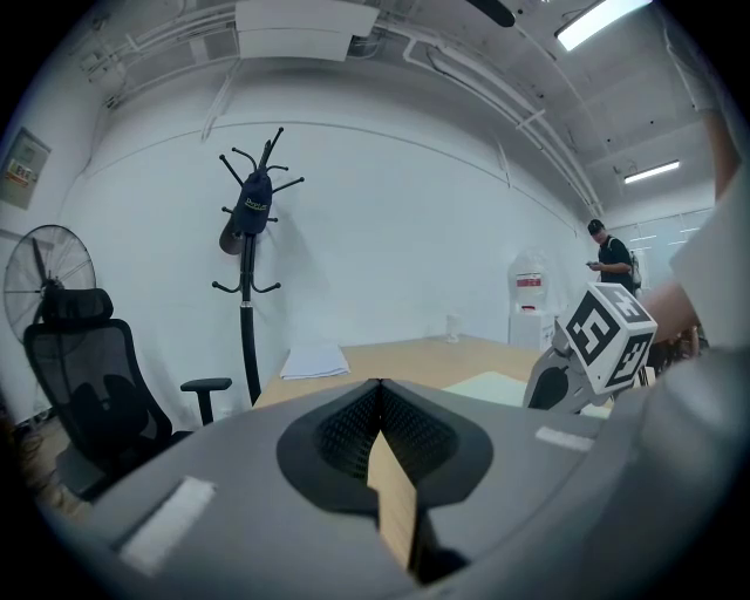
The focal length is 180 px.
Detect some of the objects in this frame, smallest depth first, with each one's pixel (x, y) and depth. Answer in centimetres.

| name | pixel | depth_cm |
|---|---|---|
| black coat rack | [250, 216] | 52.5 |
| white paper stack | [319, 360] | 58.9 |

